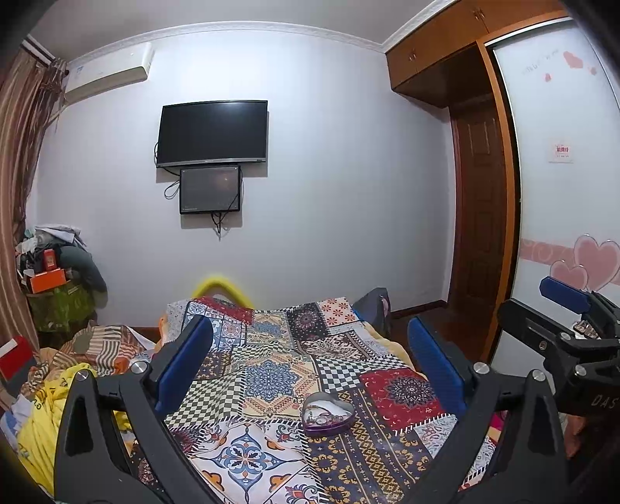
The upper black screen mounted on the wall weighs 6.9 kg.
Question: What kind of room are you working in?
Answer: It looks like a bedroom, with a patchwork-patterned cover spread out in front of me.

Question: Verify: the heart tin at (328, 414) has smaller depth from the camera than the spot at pixel (302, 302). (Y/N)
Answer: Y

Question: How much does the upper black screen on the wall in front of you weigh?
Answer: 6.9 kg

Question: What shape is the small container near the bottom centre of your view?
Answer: heart-shaped

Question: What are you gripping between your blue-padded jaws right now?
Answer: nothing

